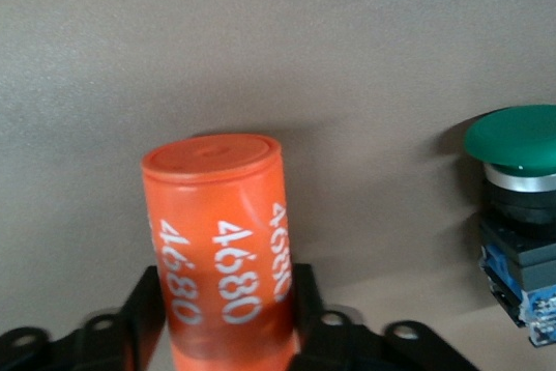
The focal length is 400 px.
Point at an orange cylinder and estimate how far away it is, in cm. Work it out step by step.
Location: (222, 258)
Opposite edges: (157, 266), (290, 251)
Size in the image = sqrt((290 - 157)^2 + (266 - 251)^2) = 134 px
Actual size: about 4.4 cm
Distance from the camera = focal length * actual size / size in the image = 400 * 4.4 / 134 = 13.1 cm
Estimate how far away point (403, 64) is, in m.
0.144
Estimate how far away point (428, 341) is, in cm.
10.3
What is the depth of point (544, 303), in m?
0.136
